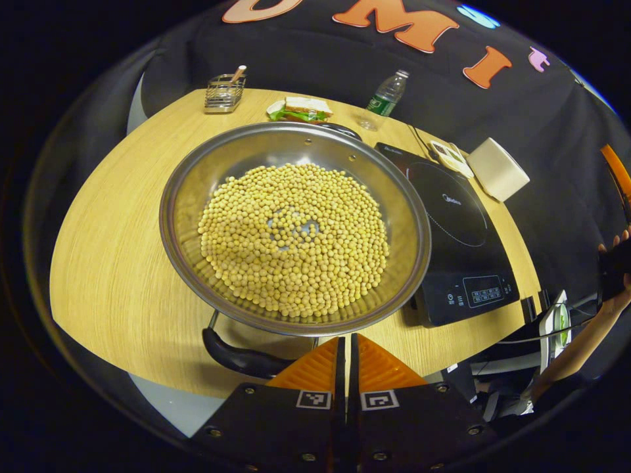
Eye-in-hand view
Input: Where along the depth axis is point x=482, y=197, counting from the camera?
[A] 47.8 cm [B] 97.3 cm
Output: [A]
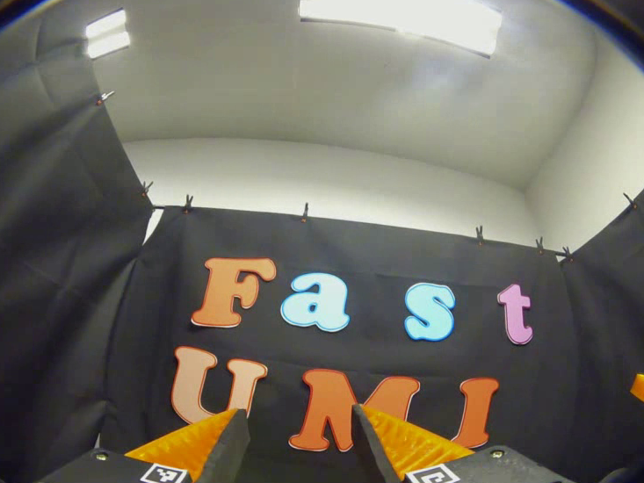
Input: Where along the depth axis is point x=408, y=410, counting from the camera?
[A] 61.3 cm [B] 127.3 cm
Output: [A]
